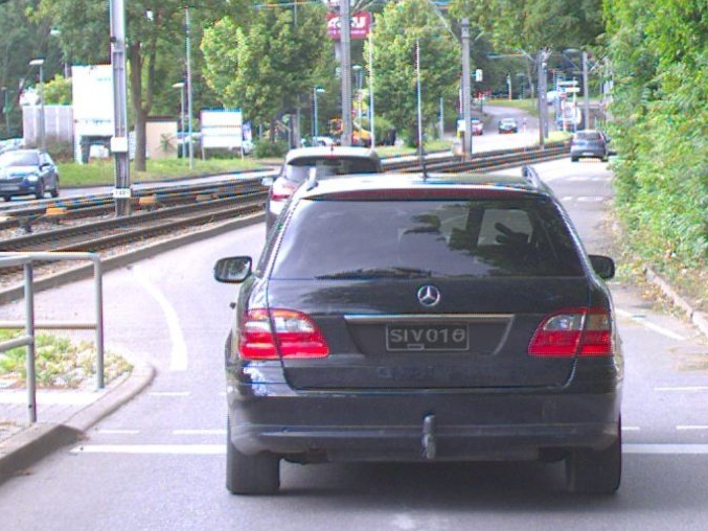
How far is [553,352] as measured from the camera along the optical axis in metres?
14.8

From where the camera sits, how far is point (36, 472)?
17.1m

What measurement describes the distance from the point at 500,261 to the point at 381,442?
3.89ft

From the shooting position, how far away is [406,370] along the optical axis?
14839mm

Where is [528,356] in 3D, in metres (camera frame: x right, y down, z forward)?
(0.71, 0.37, 14.53)

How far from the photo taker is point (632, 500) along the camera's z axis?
15706 millimetres

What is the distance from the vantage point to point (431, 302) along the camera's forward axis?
14867mm

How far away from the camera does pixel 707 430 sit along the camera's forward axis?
20619 millimetres

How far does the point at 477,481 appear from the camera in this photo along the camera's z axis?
1495 cm

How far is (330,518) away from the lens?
15800 millimetres

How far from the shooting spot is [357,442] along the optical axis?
48.7 ft

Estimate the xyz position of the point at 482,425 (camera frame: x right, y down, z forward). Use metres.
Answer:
(0.53, 0.66, 14.82)

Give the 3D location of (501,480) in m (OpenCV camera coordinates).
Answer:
(0.62, 0.90, 15.02)
